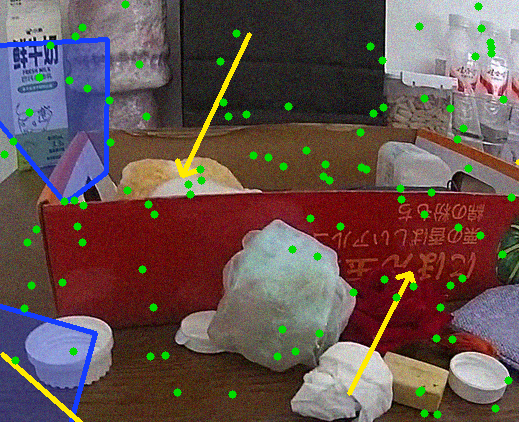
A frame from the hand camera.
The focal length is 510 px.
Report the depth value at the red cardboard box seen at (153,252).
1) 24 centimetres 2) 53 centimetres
1
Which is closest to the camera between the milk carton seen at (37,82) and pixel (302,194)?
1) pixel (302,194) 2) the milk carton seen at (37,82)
1
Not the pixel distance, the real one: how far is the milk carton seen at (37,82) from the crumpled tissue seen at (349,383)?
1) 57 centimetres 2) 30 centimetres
1
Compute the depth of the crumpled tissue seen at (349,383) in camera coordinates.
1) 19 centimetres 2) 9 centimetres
1
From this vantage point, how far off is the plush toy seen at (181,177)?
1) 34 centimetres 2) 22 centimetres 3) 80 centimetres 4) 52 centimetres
1
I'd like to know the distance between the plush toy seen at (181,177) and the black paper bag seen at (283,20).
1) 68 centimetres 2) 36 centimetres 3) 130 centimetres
2
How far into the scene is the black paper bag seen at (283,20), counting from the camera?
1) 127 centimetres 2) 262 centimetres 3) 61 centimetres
3
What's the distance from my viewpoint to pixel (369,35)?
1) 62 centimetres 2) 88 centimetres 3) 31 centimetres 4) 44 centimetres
1
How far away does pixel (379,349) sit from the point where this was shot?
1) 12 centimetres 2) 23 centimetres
2
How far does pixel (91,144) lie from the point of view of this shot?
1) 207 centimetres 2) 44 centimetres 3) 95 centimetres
2
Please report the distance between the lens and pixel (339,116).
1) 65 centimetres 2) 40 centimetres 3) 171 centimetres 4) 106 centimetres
1
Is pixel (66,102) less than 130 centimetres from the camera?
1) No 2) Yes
2
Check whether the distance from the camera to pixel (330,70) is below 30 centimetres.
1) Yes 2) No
2
